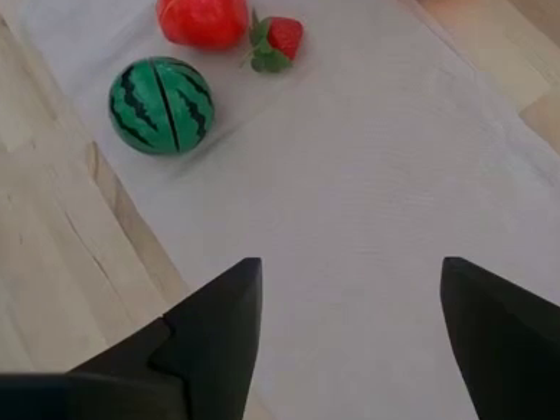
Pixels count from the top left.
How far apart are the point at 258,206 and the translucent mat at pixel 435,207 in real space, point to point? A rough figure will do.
About 11 cm.

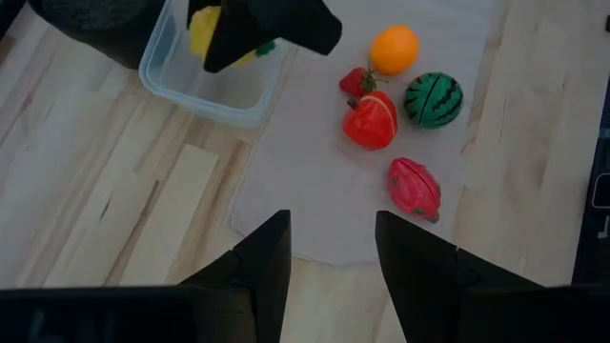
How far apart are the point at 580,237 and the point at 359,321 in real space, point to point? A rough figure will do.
About 29 cm.

